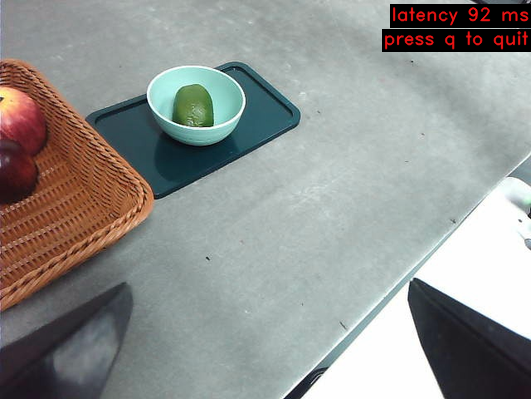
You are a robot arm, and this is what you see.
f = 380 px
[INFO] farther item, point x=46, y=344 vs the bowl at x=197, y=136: the bowl at x=197, y=136
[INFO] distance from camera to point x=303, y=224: 18 inches
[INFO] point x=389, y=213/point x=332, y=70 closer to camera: point x=389, y=213
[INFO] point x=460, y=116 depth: 25 inches
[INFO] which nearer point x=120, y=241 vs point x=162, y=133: point x=120, y=241
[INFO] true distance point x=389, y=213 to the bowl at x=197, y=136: 10 inches
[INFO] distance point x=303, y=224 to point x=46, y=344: 15 inches
